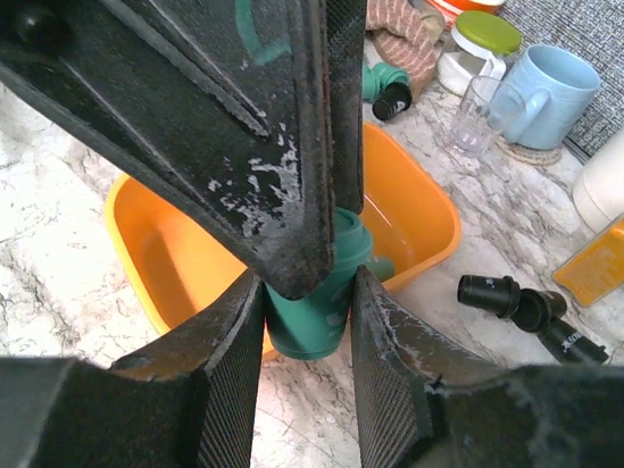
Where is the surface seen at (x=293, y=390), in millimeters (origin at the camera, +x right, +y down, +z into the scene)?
(-12, 107, 307)

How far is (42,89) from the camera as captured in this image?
0.257 feet

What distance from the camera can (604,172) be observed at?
460mm

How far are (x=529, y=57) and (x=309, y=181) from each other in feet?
1.76

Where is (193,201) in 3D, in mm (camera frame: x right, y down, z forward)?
(-23, -6, 88)

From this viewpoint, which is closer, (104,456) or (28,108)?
(104,456)

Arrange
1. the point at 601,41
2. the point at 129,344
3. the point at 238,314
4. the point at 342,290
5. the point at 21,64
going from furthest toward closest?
the point at 601,41
the point at 129,344
the point at 342,290
the point at 238,314
the point at 21,64

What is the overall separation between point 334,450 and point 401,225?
0.641ft

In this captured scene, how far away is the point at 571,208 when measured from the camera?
1.615 feet

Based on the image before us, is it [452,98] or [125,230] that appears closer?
[125,230]

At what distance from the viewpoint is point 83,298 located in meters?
0.31

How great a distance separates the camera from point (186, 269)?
341 mm

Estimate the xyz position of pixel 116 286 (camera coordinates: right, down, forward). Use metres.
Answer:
(-0.141, 0.038, 0.323)

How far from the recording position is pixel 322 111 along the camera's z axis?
0.08m

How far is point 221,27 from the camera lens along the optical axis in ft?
0.26

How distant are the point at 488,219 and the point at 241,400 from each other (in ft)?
1.37

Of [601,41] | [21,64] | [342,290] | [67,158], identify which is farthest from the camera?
[601,41]

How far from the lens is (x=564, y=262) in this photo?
408 millimetres

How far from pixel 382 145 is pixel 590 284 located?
0.22 m

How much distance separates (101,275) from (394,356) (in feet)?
0.98

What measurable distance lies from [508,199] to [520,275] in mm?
100

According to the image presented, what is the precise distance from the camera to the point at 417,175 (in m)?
0.37

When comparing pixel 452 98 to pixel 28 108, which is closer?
pixel 28 108
